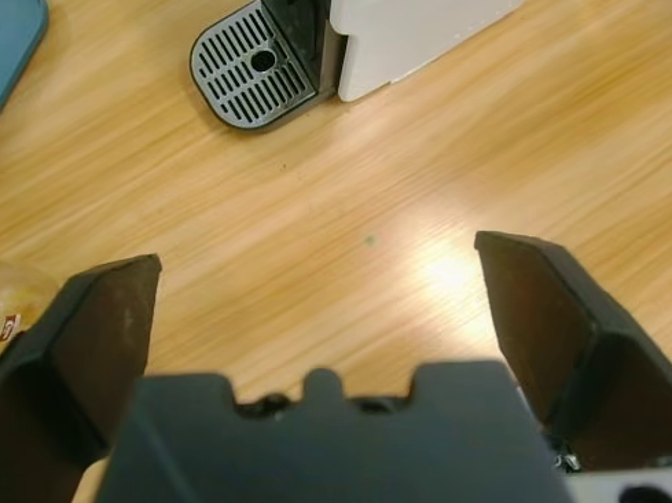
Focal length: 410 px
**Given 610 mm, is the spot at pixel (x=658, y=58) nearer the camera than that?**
Yes

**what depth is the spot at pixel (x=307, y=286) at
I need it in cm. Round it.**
33 cm

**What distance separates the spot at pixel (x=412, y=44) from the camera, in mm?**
303 mm

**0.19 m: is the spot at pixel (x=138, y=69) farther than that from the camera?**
Yes

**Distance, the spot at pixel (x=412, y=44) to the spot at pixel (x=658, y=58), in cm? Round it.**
24 cm

